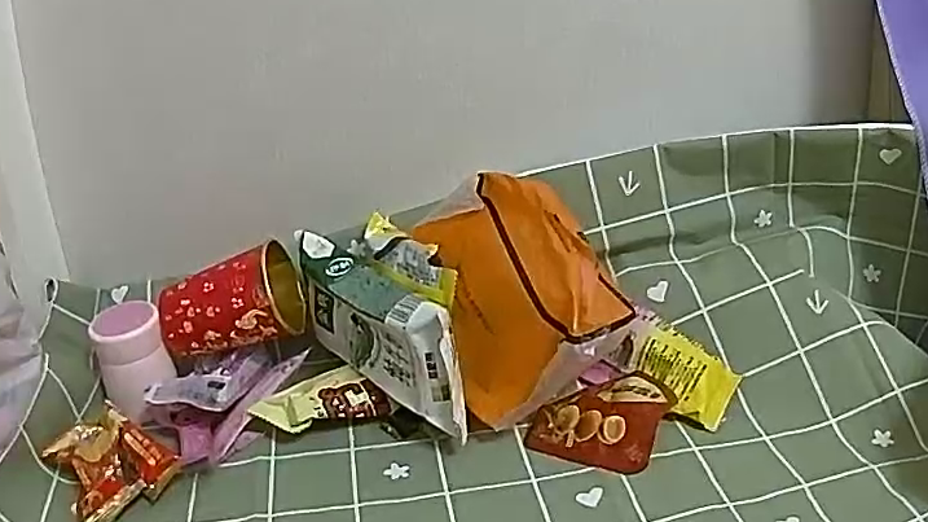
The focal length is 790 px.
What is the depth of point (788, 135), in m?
0.50
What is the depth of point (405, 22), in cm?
48.0
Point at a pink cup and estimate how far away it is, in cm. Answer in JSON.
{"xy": [131, 352], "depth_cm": 45.5}
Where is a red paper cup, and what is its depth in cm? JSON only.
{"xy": [246, 299], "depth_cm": 45.9}
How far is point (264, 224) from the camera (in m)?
0.53
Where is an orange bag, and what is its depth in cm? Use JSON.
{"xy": [540, 311], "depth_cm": 43.4}
